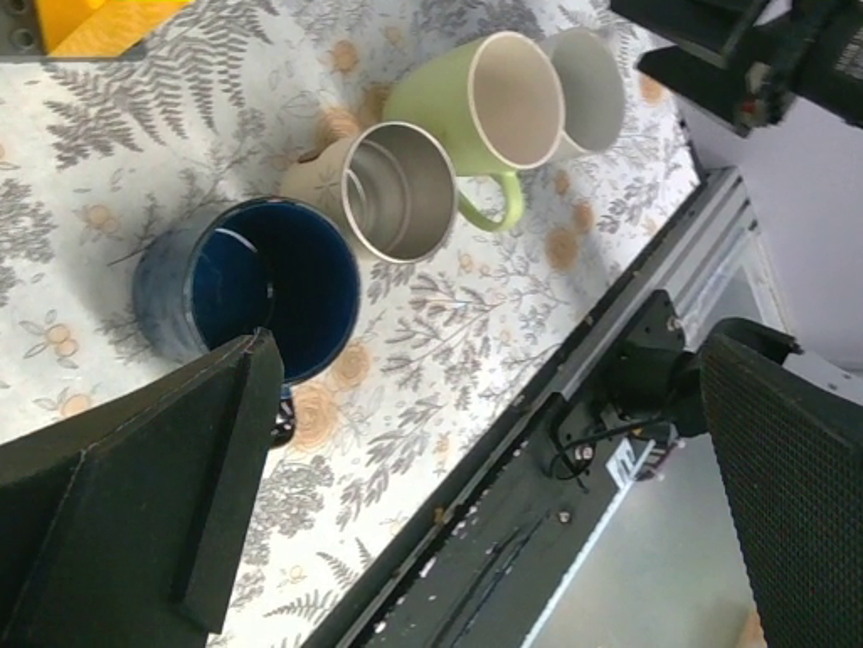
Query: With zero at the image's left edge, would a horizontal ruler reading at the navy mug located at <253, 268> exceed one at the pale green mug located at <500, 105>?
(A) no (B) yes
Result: (A)
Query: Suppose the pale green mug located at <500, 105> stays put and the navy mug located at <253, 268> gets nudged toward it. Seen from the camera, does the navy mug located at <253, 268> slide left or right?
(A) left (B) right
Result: (B)
